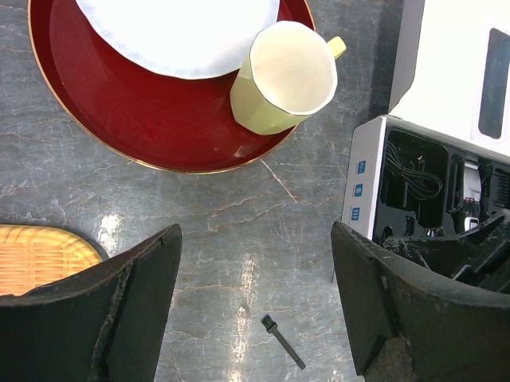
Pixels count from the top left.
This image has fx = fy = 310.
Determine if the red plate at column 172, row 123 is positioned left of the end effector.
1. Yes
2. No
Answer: 1. Yes
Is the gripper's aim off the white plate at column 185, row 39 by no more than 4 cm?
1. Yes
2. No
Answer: 2. No
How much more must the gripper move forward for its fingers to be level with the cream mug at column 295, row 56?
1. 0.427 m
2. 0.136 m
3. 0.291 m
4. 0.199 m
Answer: 4. 0.199 m
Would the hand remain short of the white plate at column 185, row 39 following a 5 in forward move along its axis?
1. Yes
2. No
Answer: 1. Yes
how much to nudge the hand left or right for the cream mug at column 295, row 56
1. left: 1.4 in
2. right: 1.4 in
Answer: 2. right: 1.4 in
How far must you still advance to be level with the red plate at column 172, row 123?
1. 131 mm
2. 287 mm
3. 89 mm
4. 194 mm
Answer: 4. 194 mm
